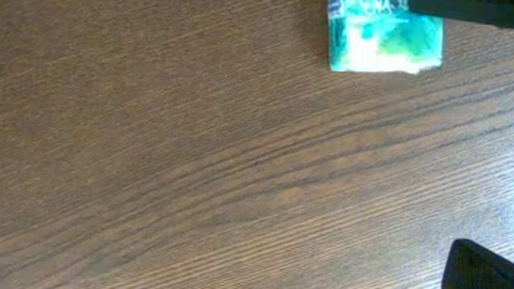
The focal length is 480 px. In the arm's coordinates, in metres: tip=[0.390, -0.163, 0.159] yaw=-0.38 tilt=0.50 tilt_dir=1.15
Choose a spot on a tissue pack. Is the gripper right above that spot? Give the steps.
Tissue pack: at (384, 40)
Going straight down, the gripper lands at: (206, 176)
Offset right in the picture ~ 0.090 m
Offset up in the picture ~ 0.074 m
Picture right, in the arm's axes = (cos(yaw), sin(yaw)) = (cos(-0.38), sin(-0.38)) = (0.929, -0.371)
Picture up, in the arm's axes = (-sin(yaw), cos(yaw)) = (0.371, 0.929)
Move = offset right * picture right + offset up * picture up = 0.090 * (0.929, -0.371) + 0.074 * (0.371, 0.929) = (0.111, 0.035) m
New position = tip + move = (0.390, -0.163) + (0.111, 0.035) = (0.501, -0.128) m
Length of the move = sqrt(0.111**2 + 0.035**2) = 0.116 m
Lined up (within 0.02 m)? 0.116 >= 0.02, so no
